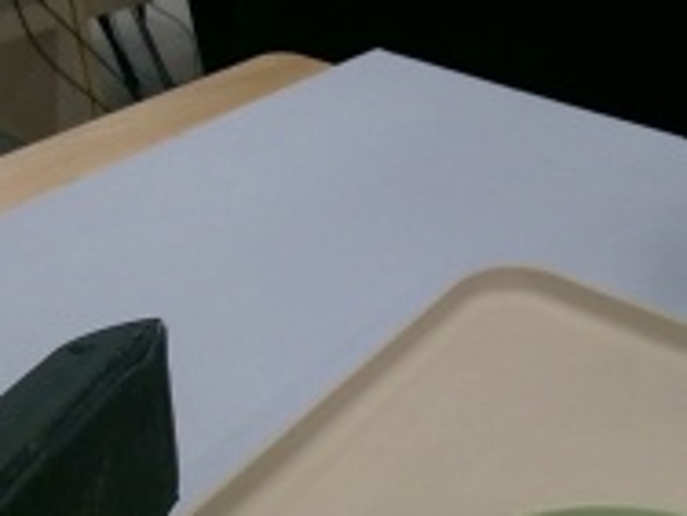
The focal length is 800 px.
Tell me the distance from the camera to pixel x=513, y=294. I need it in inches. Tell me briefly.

About 13.8 inches.

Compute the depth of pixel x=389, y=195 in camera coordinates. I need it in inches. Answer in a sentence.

It's roughly 16.9 inches from the lens.

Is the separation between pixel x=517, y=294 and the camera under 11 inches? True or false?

False.

